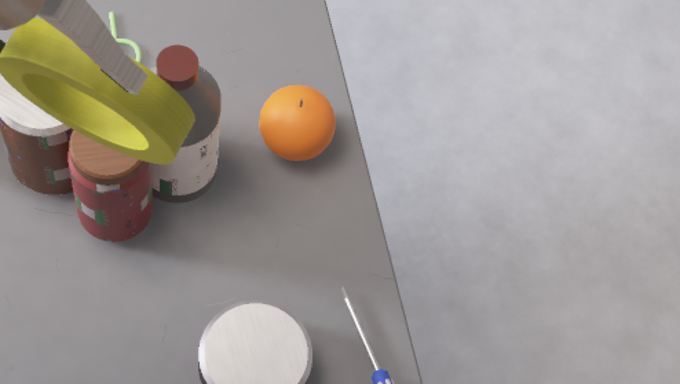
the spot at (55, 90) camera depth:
697 millimetres
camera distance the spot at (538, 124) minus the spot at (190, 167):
1075 millimetres
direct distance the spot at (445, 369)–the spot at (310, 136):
910 millimetres
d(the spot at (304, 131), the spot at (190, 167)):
98 millimetres
